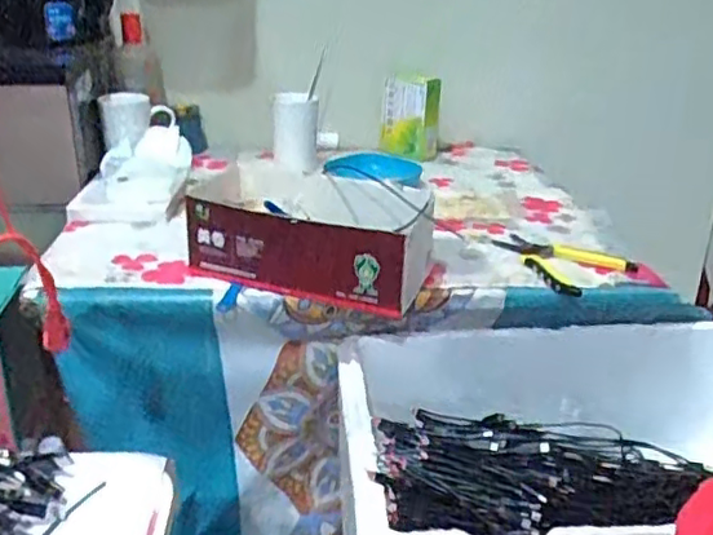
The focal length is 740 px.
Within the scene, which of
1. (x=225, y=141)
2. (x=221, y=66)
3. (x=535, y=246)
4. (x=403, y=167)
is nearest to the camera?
(x=535, y=246)

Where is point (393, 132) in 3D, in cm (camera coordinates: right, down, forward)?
(6.3, -23.1, 126.3)

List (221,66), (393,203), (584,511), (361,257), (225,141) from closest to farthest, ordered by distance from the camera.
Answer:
(584,511) < (361,257) < (393,203) < (221,66) < (225,141)

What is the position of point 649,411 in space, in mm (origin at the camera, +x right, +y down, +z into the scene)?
(364, 179, 919)

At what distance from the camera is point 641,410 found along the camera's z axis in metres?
0.919

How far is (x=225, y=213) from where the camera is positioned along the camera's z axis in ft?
2.507

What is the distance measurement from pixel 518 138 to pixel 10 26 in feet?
3.968

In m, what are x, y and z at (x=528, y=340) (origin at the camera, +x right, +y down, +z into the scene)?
(0.203, 0.086, 0.867)

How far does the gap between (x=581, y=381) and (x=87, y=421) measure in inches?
23.13

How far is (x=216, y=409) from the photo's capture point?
34.36 inches

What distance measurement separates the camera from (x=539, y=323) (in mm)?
852

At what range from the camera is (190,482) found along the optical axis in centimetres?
91.3

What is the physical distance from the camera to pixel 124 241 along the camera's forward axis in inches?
35.32

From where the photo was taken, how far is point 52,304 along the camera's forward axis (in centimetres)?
55.2

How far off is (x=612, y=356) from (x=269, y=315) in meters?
0.413

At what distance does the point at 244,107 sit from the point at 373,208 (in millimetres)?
644

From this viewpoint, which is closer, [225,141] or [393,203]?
[393,203]

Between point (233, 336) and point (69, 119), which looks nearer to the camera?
point (233, 336)

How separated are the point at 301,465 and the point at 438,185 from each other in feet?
1.565

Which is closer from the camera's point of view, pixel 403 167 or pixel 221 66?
pixel 403 167

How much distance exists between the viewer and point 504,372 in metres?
0.890

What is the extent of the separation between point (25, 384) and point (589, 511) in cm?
69.6

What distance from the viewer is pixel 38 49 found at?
1.013 meters
